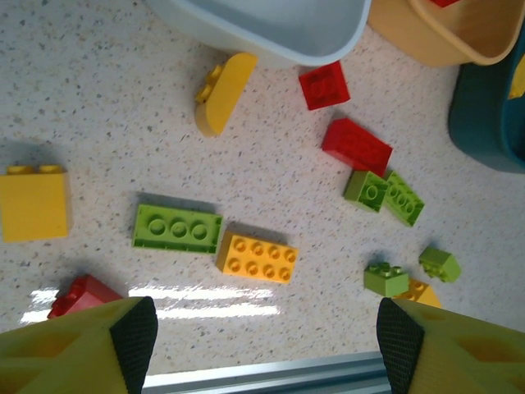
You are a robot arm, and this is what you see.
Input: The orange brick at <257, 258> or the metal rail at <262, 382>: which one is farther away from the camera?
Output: metal rail
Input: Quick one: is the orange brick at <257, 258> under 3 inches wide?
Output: Yes
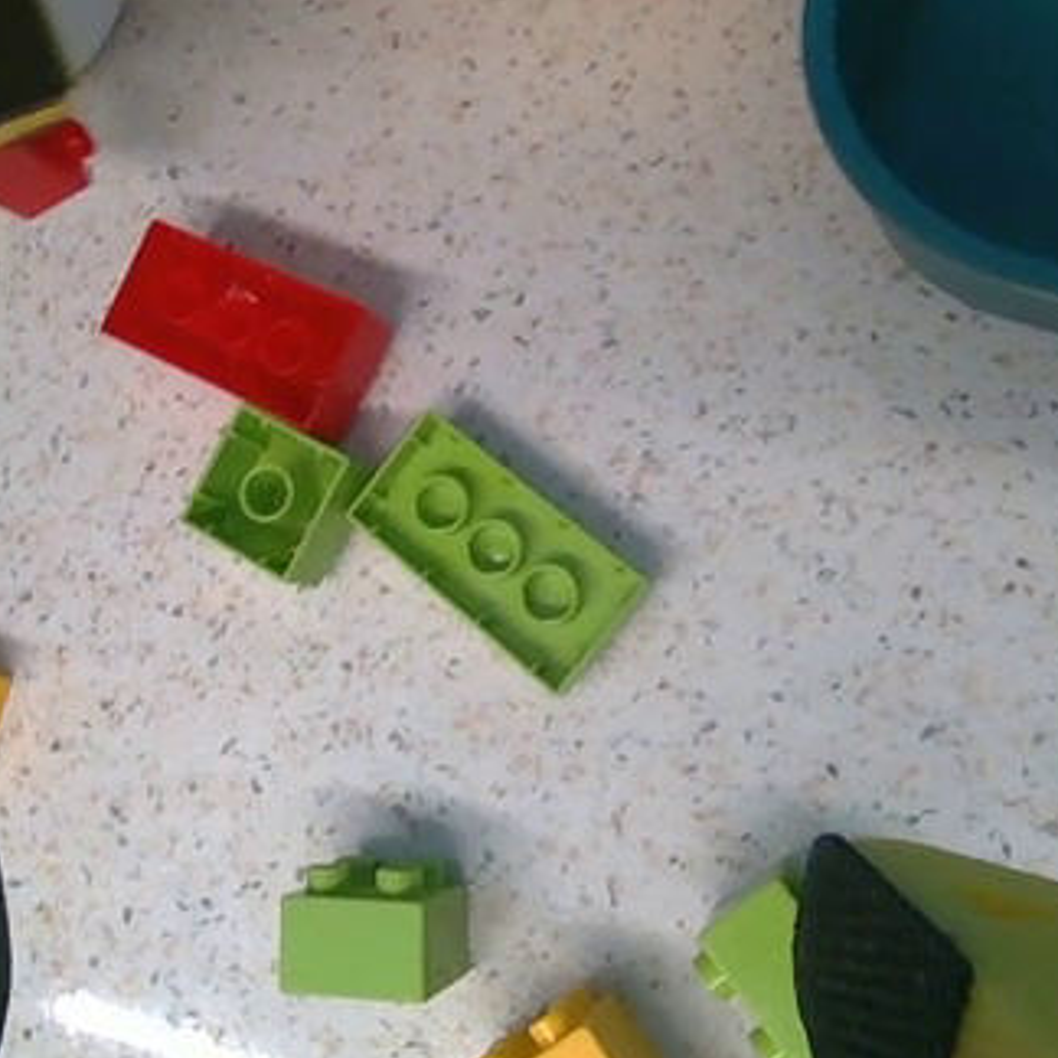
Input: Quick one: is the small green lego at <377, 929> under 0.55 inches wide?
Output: No
